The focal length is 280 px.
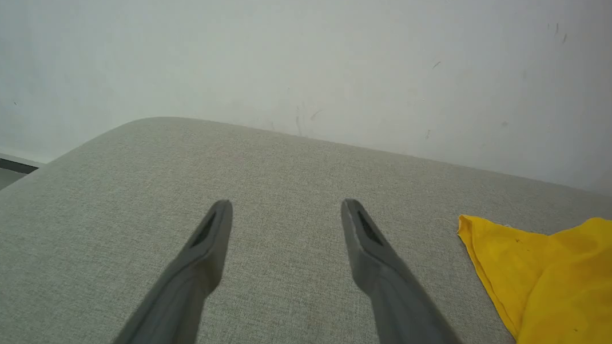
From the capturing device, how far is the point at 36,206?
27.3 cm

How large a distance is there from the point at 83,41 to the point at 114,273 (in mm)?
660

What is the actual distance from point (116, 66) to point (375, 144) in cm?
61.1

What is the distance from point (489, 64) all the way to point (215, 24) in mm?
504

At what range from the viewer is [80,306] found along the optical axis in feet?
0.63

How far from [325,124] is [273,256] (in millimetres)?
412

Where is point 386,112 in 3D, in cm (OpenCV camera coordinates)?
(15.7, -11.7, 56.5)

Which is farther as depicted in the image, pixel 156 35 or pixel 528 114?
pixel 156 35

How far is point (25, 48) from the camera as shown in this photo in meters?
0.65

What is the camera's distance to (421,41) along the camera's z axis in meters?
0.49

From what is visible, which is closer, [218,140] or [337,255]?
[337,255]

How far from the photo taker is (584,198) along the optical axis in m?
0.40

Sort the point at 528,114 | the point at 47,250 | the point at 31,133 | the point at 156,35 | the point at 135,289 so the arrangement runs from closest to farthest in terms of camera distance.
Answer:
the point at 135,289 < the point at 47,250 < the point at 528,114 < the point at 156,35 < the point at 31,133

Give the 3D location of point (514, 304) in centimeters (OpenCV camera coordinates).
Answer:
(15.2, 9.7, 20.9)

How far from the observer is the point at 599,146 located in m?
0.51

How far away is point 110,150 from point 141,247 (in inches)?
8.42

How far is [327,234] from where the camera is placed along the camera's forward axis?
0.26 metres

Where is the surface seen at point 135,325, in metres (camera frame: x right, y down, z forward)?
(-0.035, 0.032, 0.058)

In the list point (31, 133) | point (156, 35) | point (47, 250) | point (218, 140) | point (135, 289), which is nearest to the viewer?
point (135, 289)

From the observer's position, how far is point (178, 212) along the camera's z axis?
270 mm

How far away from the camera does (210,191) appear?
11.89 inches

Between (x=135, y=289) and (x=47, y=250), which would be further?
(x=47, y=250)

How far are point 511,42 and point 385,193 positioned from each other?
366 millimetres
